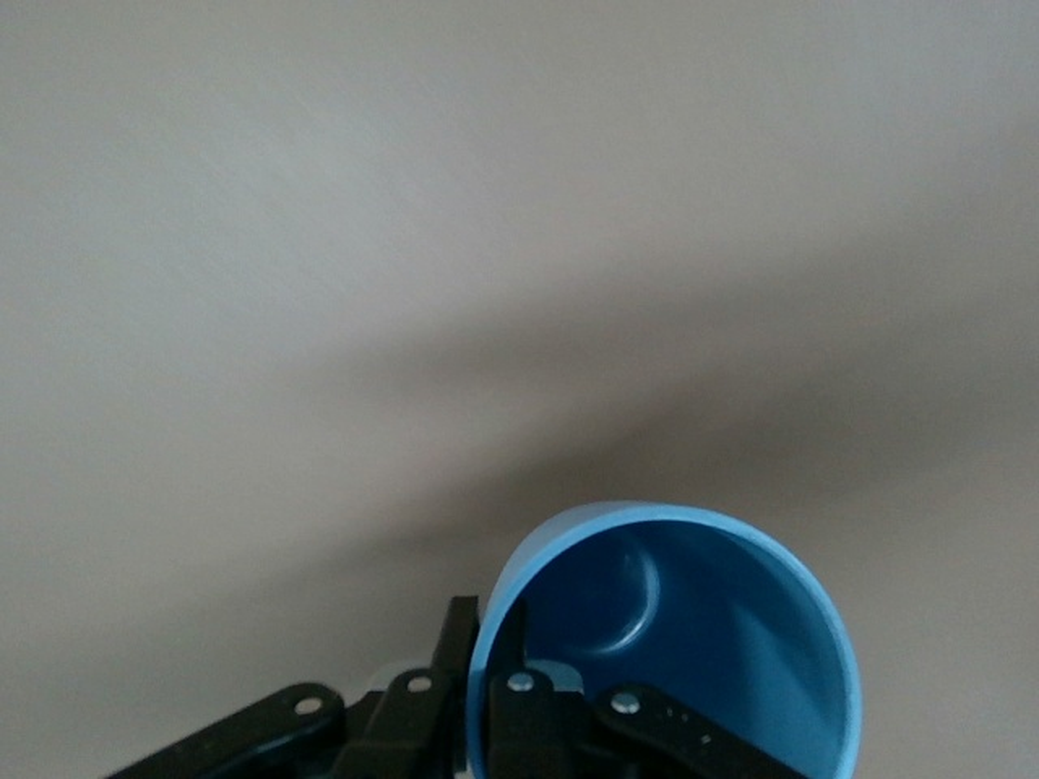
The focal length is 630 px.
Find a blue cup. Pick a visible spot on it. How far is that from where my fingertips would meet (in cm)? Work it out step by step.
Where the fingertips would meet: at (485, 634), depth ≈ 16.4 cm
Blue cup: at (676, 599), depth ≈ 20.4 cm
Forward = object depth − fingertip depth = 20.4 − 16.4 = 4.0 cm
Right of the fingertips ≈ 6.0 cm
Down from the fingertips ≈ 0.4 cm
Straight-line distance = √(forward² + right² + down²) = √(4.0² + 6.0² + 0.4²) = 7.2 cm
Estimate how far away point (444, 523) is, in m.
0.304
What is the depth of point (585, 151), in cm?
27.9
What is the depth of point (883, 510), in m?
0.327
